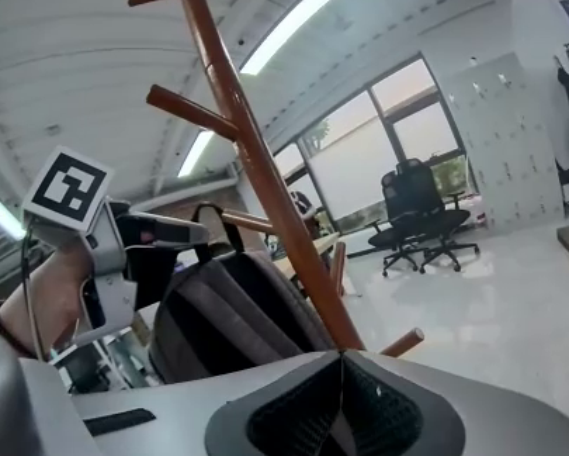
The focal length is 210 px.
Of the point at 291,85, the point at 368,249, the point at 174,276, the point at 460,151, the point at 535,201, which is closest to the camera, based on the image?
the point at 174,276

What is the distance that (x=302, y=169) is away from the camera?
4.251 metres

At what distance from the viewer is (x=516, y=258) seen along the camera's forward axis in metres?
1.099

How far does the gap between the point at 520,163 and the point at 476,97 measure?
0.823 m

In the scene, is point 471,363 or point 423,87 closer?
point 471,363

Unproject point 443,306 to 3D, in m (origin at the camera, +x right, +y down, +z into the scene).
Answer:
(1.162, 0.580, 1.218)

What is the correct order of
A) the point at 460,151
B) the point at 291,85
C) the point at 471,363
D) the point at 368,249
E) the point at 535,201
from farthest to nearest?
the point at 368,249 > the point at 291,85 > the point at 460,151 > the point at 535,201 > the point at 471,363

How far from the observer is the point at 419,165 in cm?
197.1

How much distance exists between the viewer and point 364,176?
10.976ft

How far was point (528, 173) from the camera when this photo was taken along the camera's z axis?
121.3 cm

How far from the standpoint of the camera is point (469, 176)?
2.100 meters

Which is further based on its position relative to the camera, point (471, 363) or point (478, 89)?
point (478, 89)

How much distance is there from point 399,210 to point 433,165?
44.07 inches

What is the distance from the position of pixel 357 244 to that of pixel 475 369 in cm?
291.6

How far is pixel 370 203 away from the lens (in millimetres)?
3416

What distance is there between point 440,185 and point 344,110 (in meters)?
1.967

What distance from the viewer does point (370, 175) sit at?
326.5 centimetres

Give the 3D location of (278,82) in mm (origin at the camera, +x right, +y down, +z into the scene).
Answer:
(-161, -1998, 2711)

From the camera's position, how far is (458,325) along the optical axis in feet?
3.160

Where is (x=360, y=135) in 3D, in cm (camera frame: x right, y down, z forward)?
(116.9, -153.3, 318.5)

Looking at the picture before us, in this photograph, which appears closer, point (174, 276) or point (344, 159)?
point (174, 276)

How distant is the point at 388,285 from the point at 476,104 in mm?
2162

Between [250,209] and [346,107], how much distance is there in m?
3.014
